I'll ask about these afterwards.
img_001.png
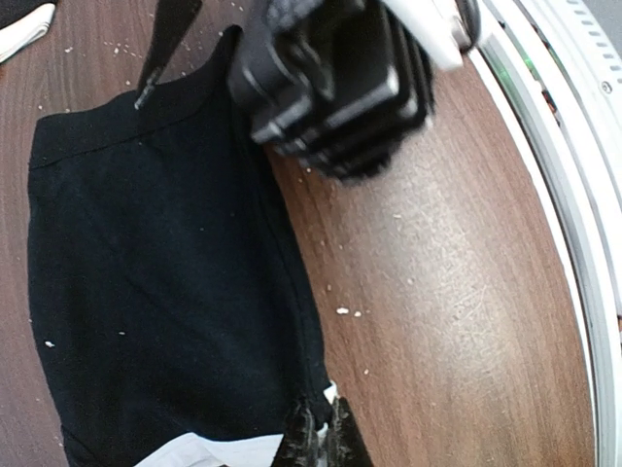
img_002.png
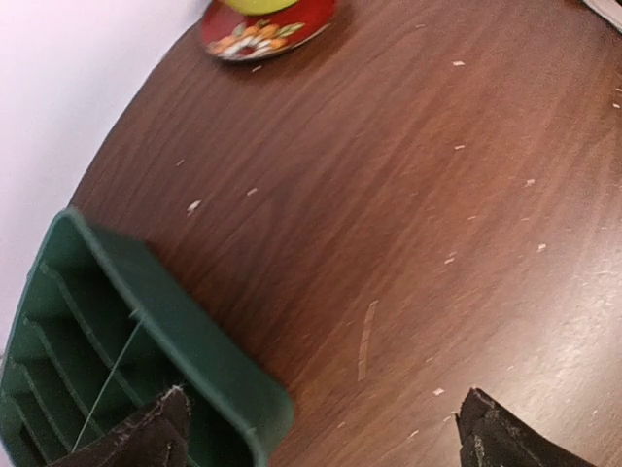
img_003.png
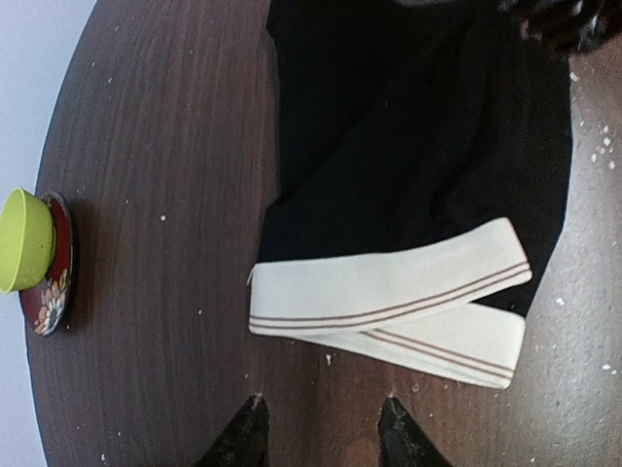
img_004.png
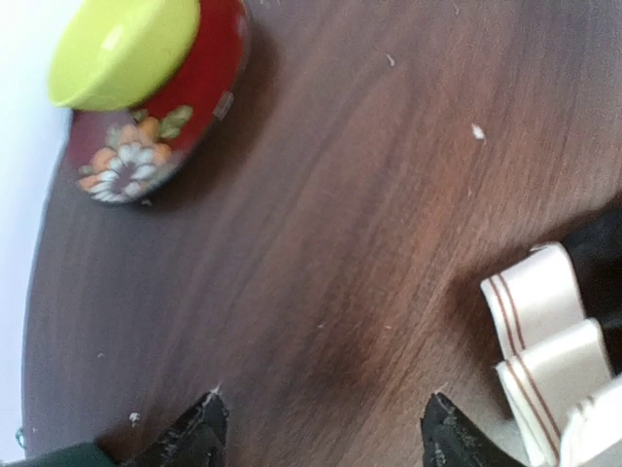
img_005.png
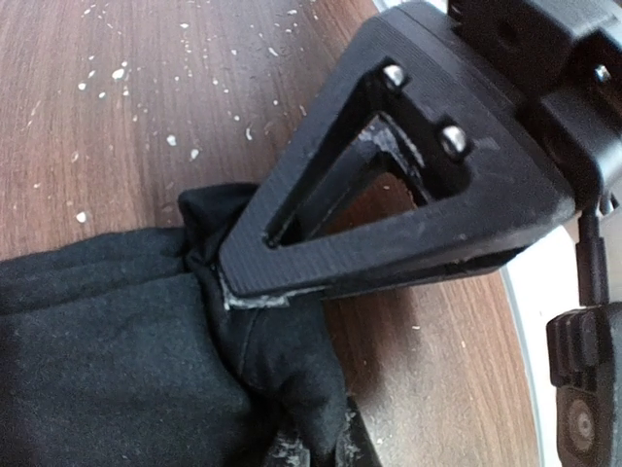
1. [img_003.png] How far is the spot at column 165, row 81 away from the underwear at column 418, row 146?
239 mm
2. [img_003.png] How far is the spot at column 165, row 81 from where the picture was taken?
259 mm
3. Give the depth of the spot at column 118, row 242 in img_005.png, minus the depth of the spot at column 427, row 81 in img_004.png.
-46 mm
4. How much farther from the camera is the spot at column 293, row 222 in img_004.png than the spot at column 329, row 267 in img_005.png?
77 mm
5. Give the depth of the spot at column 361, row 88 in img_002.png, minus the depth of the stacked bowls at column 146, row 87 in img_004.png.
93 mm
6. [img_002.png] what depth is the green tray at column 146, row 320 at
160 mm
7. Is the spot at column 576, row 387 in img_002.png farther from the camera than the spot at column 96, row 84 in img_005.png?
yes
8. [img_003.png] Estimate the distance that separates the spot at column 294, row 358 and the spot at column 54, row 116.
486 mm
